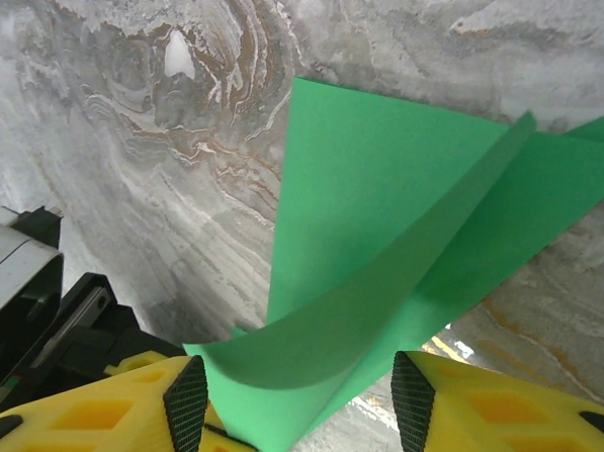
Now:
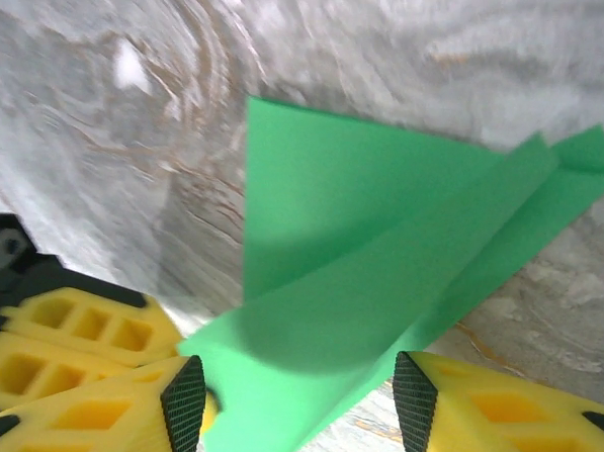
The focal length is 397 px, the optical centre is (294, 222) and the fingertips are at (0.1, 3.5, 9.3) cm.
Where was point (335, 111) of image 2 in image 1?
[365, 88]
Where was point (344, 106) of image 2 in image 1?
[373, 83]
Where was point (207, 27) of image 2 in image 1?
[252, 16]
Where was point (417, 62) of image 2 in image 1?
[443, 38]
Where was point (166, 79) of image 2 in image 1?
[211, 65]
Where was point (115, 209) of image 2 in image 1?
[153, 191]
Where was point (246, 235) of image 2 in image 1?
[278, 215]
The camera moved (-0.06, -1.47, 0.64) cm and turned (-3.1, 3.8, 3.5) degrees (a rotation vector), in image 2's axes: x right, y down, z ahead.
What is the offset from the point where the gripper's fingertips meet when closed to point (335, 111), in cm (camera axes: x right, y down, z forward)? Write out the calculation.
In image 1: (365, 88)
Lens distortion: small
Without the rotation = (365, 88) rotated by (3.1, -3.8, -3.5) degrees = (330, 62)
Shift in y = 62 - 111 = -49 px
Pixels from centre = 62 - 222 = -160 px
Depth = (focal length * move down - pixels from centre * move ahead) / shift = (397 * (-1.47) - (-160) * 0.64) / (-49) = (-583.59 - (-102.4)) / (-49) = -481.19 / (-49) = 9.8 cm
Right of the camera = (x - centre x) * depth / focal length = (335 - 294) * 9.8 / 397 = 1.0 cm
Down from the camera = (y - centre y) * depth / focal length = (111 - 222) * 9.8 / 397 = -2.7 cm
From the fingertips = (right, down, depth) - fingertips = (1.0, -2.7, 9.8) - (0.1, 3.5, 9.3) = (0.9, -6.2, 0.5) cm
If I closed now, would that point be between the fingertips? no
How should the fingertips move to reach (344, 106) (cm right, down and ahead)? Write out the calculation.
In image 1: (373, 83)
Lens distortion: small
Without the rotation = (373, 83) rotated by (3.1, -3.8, -3.5) degrees = (338, 56)
Shift in y = 56 - 106 = -50 px
Pixels from centre = 56 - 222 = -166 px
Depth = (focal length * move down - pixels from centre * move ahead) / shift = (397 * (-1.47) - (-166) * 0.64) / (-50) = (-583.59 - (-106.24)) / (-50) = -477.35 / (-50) = 9.5 cm
Right of the camera = (x - centre x) * depth / focal length = (344 - 294) * 9.5 / 397 = 1.2 cm
Down from the camera = (y - centre y) * depth / focal length = (106 - 222) * 9.5 / 397 = -2.8 cm
From the fingertips = (right, down, depth) - fingertips = (1.2, -2.8, 9.5) - (0.1, 3.5, 9.3) = (1.1, -6.3, 0.2) cm
If I closed now, would that point be between the fingertips? no
